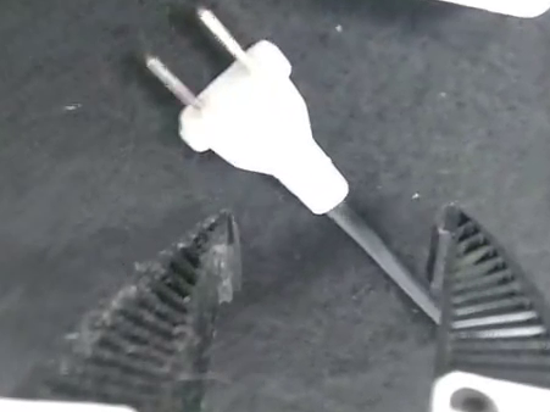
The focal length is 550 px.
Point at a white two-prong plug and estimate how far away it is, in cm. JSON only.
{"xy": [248, 117], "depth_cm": 11.2}
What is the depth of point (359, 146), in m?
0.13
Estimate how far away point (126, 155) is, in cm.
11.8
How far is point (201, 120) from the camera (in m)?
0.11
